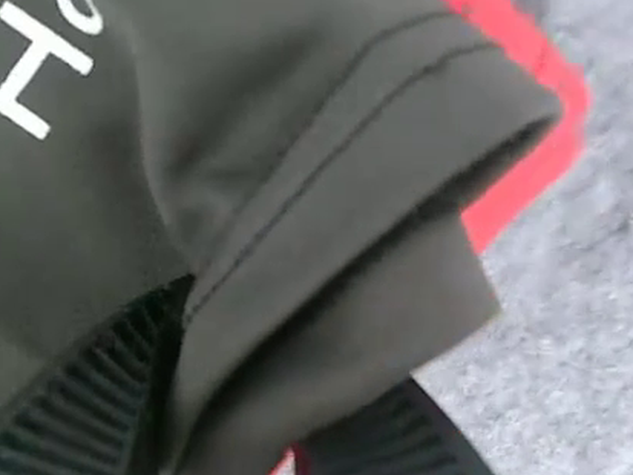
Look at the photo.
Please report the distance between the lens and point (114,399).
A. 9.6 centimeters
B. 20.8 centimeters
A
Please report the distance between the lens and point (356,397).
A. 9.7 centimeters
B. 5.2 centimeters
A
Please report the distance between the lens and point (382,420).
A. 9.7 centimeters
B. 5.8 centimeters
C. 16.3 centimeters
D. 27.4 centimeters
A
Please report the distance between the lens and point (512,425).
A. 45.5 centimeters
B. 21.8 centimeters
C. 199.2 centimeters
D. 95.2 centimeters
B
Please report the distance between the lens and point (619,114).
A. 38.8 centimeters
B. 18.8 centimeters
B
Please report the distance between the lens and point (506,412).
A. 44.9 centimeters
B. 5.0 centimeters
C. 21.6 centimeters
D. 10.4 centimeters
C
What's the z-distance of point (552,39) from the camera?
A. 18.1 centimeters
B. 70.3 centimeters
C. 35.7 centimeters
A
